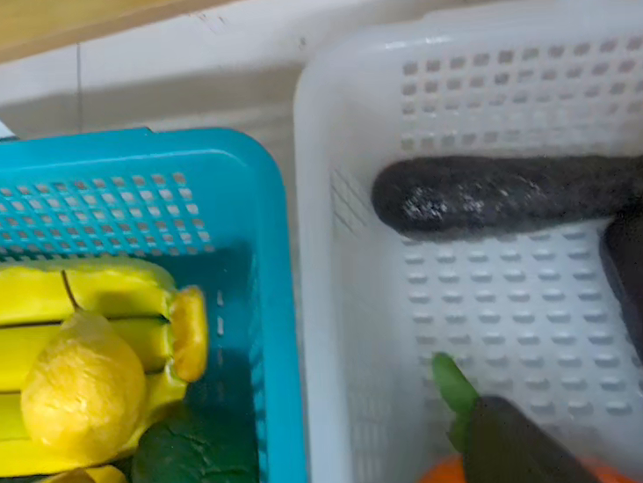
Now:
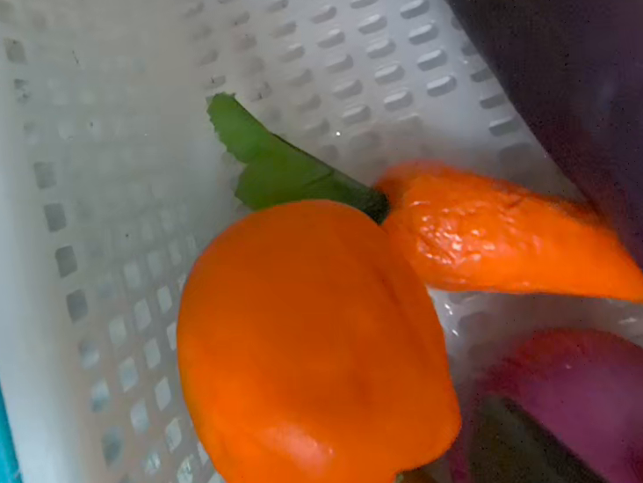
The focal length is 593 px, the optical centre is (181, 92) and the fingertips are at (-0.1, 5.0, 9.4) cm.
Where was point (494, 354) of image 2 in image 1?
out of view
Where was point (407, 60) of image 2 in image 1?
[590, 376]
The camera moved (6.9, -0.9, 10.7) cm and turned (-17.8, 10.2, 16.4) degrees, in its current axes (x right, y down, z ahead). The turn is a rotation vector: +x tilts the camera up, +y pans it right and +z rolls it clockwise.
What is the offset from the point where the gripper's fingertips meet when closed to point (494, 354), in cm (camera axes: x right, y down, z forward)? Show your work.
In image 1: out of view, so can't triangulate
Depth by eye: about 19.7 cm
Right of the camera: about 10.4 cm
Down from the camera: about 8.1 cm
From the fingertips = (right, down, depth) - fingertips = (10.4, 8.1, 19.7) - (-0.1, 5.0, 9.4) = (10.5, 3.1, 10.3) cm
Would closing now pinch that exact spot? no
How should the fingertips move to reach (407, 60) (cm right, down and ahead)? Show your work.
In image 1: (590, 376)
Lens distortion: small
Corrected for the turn = (590, 376) rotated by (17.8, -10.2, -16.4) degrees = (460, 68)
Disparity in x = 460 - 407 = 53 px
Pixels from centre = 460 - 181 = 279 px
Depth = (focal length * move right - pixels from centre * move ahead) / disparity = (593 * 6.9 - 279 * 10.7) / 53 = (4091.7 - 2985.3) / 53 = 1106.4 / 53 = 20.9 cm
Right of the camera = (x - centre x) * depth / focal length = (407 - 181) * 20.9 / 593 = 8.0 cm
Down from the camera = (y - centre y) * depth / focal length = (60 - 92) * 20.9 / 593 = -1.1 cm
From the fingertips = (right, down, depth) - fingertips = (8.0, -1.1, 20.9) - (-0.1, 5.0, 9.4) = (8.1, -6.1, 11.5) cm
Would closing now pinch that exact spot? no
